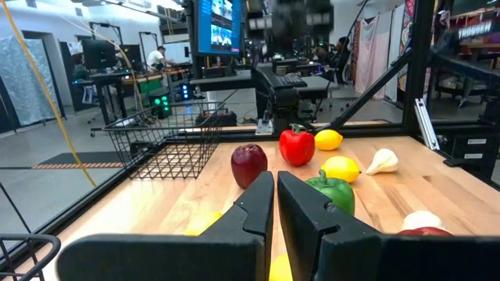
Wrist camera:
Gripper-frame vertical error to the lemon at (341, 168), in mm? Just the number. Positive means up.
-150
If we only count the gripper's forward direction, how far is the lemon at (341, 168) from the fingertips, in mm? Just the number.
333
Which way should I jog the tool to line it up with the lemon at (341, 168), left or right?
right
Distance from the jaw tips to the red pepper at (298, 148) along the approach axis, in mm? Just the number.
414
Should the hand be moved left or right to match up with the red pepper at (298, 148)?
right
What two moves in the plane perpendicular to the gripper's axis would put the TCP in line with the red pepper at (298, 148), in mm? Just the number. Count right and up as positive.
(88, -142)
